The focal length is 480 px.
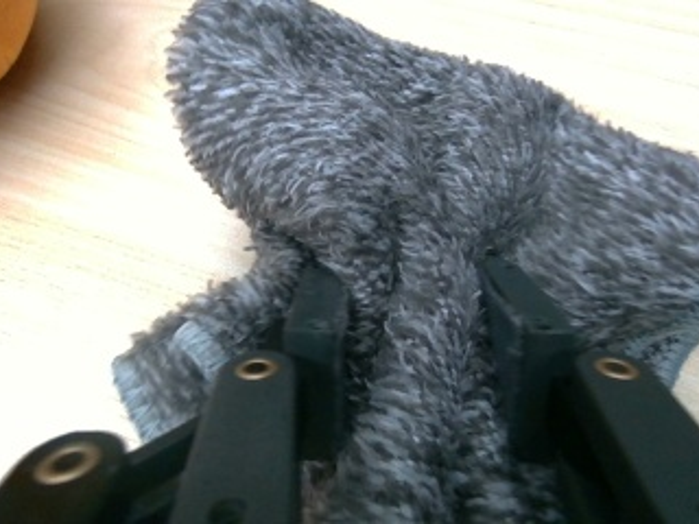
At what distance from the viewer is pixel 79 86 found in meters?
0.154

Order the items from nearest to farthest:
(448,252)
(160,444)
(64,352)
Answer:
(160,444), (448,252), (64,352)

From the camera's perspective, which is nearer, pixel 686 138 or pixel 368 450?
pixel 368 450

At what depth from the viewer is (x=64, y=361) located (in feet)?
0.386

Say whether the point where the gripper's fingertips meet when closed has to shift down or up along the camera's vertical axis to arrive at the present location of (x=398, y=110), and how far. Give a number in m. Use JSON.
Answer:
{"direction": "up", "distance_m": 0.037}

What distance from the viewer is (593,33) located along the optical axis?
5.80 inches

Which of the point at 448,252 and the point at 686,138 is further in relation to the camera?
the point at 686,138

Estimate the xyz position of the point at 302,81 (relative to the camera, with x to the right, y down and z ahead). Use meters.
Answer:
(-0.009, -0.035, 0.092)

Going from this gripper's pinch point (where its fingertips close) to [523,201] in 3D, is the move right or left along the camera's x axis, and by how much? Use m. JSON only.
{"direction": "right", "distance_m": 0.022}

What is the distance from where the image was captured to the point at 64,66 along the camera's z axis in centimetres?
15.8

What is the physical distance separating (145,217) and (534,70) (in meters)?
0.122

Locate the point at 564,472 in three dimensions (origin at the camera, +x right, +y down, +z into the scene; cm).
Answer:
(3.1, 3.1, 6.7)

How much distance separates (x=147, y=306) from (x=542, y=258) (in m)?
0.095

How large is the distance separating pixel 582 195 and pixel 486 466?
5.7cm

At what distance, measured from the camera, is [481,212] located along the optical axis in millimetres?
90

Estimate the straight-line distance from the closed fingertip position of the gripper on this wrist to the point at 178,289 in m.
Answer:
0.058

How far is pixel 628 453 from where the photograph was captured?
0.051 metres

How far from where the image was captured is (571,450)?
0.066 m

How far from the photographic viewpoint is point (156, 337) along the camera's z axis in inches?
3.53

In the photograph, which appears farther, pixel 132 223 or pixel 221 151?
pixel 132 223

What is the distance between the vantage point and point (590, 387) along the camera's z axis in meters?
0.062

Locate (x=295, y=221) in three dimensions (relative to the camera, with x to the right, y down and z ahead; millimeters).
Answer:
(-9, -7, 86)

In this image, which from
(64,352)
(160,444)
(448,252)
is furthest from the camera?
(64,352)

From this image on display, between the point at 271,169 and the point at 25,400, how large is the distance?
0.277ft

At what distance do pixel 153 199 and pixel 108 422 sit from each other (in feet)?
0.194

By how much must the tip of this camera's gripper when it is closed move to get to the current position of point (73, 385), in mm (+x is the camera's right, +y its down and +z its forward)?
(-79, 23, 3)

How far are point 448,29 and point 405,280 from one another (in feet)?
0.352
